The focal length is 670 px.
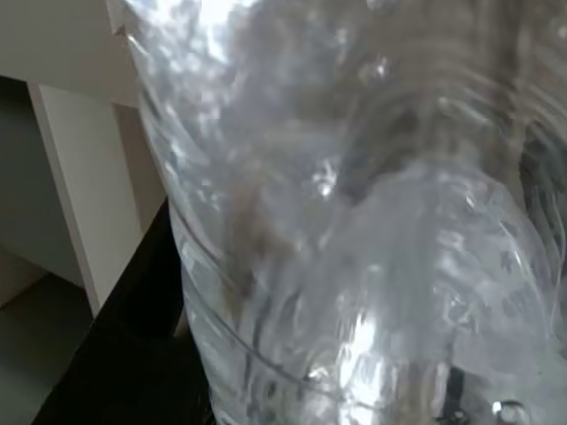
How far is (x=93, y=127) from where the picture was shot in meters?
0.591

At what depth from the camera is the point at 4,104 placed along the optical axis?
0.787 m

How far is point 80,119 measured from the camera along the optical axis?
577mm

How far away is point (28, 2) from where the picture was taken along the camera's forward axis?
17.52 inches

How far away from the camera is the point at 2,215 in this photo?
0.893 metres

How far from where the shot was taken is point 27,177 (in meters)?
0.801

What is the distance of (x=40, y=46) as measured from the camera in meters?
0.465

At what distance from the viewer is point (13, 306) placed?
3.381 ft

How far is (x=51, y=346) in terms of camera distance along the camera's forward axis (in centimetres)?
95.4
